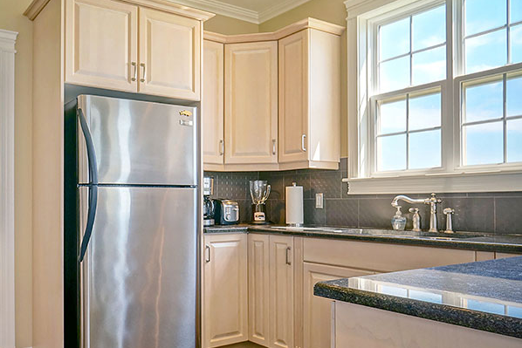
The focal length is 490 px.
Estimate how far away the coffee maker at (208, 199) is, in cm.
367.0
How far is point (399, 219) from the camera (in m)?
3.02
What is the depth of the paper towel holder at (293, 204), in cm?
363.1
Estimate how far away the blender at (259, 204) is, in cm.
396.7
